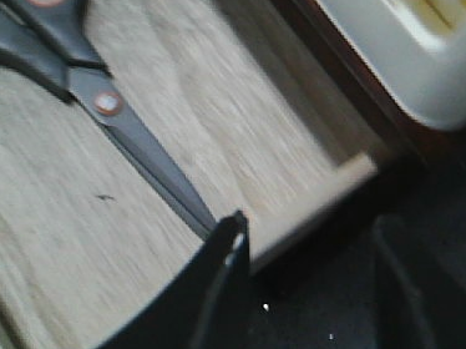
is the scissors at pixel (x=50, y=49) on the gripper's right side
Write 1 for yes and 0 for no.
0
remaining end effector advance to the scissors at pixel (x=50, y=49) (mm)?
160mm
